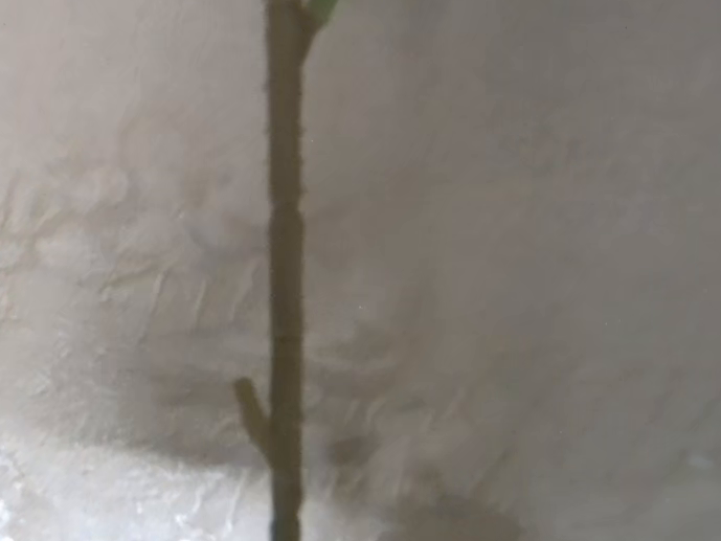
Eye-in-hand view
Question: Camera-to-point seen at x=286, y=208 range, in centimetres?
Answer: Roughly 10.8 cm

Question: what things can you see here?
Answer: a plant stem, a bit of leaf and a greyish surface

Question: Calculate the distance from point x=366, y=162 to the point seen at x=286, y=208. Use centimetres.
Answer: Roughly 1.3 cm

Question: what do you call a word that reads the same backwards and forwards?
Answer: it's called a palindrome.

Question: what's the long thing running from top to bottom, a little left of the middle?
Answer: it looks like a brownish-green plant stem.

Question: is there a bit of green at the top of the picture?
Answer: yes, there's a small bit of green at the top.

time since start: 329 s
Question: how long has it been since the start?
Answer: 329 seconds

